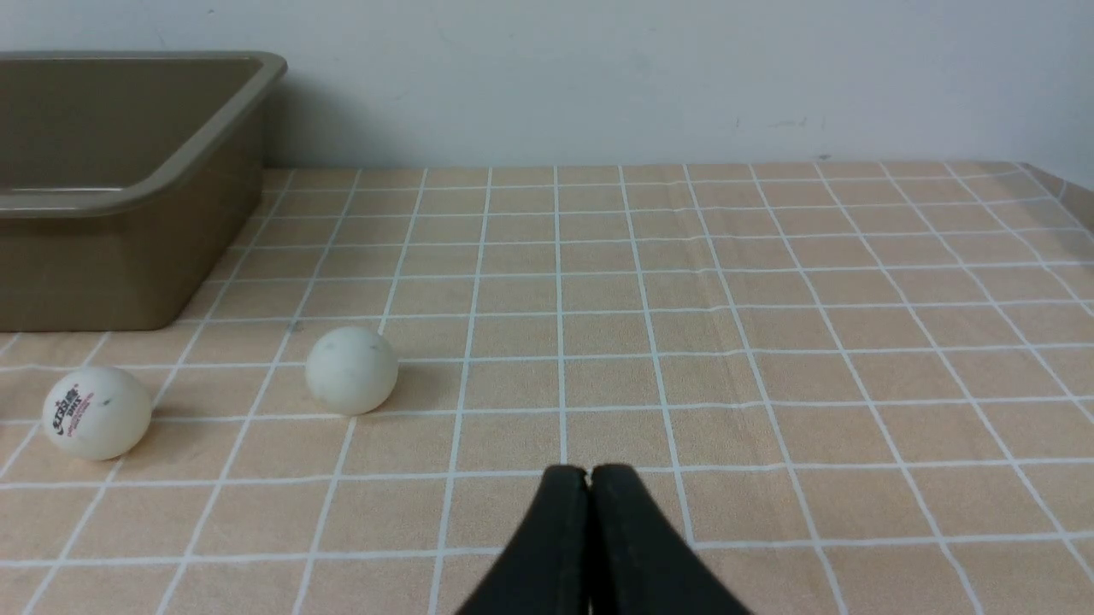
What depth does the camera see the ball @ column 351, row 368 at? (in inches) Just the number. 13.2
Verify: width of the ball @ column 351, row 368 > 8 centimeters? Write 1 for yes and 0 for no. 0
